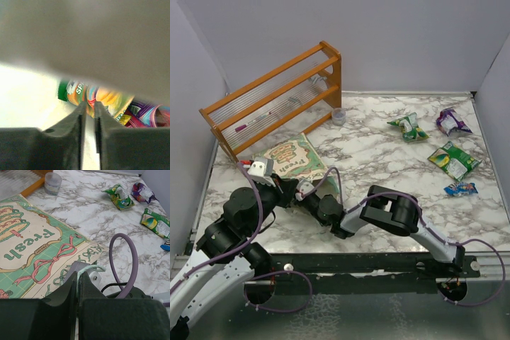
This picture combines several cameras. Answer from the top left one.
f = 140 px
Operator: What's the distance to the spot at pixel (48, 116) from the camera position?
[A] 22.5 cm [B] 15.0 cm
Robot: A
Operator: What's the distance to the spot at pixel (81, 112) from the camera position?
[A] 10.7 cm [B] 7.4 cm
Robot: A
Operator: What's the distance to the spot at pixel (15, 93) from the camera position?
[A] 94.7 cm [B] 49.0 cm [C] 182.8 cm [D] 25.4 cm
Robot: D
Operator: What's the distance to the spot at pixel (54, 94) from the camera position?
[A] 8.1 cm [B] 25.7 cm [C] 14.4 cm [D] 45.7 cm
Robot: B
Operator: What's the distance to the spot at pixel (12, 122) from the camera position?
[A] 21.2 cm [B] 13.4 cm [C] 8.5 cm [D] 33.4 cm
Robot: A
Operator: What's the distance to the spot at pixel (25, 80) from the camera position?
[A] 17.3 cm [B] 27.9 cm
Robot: B
